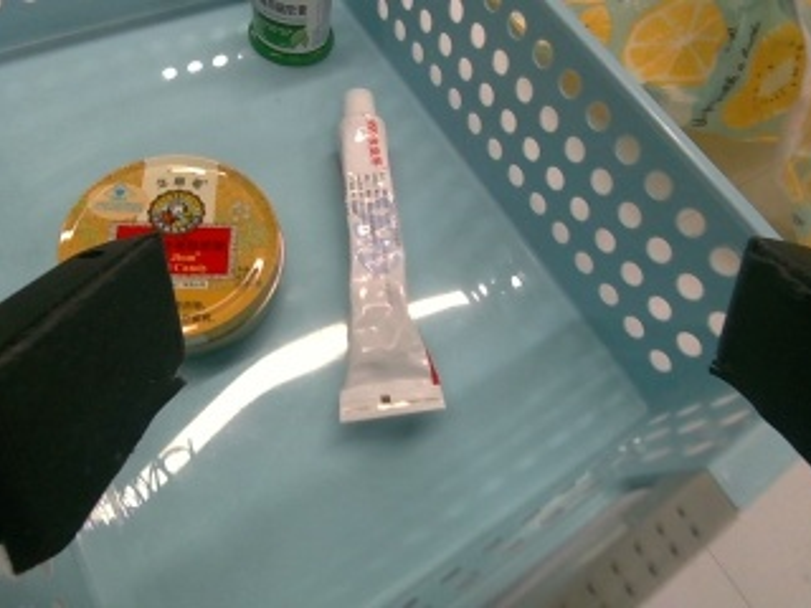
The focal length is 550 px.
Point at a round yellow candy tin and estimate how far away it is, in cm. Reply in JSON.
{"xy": [183, 196], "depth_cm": 18.9}
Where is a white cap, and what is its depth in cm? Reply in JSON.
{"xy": [358, 95], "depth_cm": 22.8}
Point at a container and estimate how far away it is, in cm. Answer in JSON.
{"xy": [541, 497], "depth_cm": 18.6}
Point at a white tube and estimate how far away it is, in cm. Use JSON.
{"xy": [391, 386], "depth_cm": 18.0}
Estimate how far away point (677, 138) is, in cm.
15.7
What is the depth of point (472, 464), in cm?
18.9
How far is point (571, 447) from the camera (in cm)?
19.7
